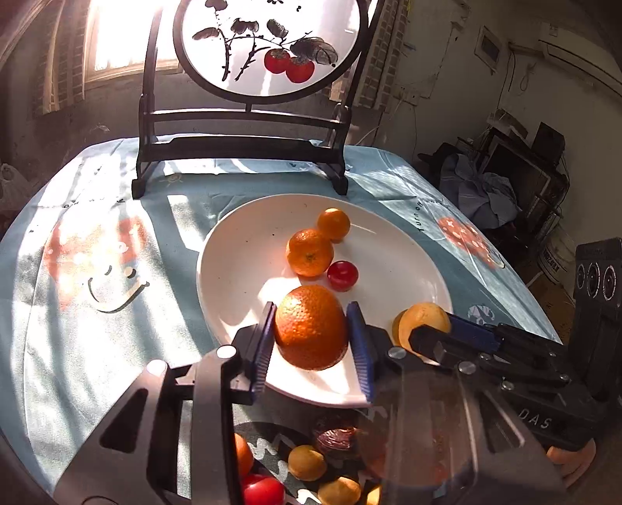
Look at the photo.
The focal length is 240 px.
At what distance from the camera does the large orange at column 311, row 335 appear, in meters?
0.098 m.

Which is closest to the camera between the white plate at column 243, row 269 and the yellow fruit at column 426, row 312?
The yellow fruit.

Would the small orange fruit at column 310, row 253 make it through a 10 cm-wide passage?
Yep.

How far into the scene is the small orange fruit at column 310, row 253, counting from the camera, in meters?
0.217 m.

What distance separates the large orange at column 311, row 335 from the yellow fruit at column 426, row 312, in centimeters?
7.9 cm.

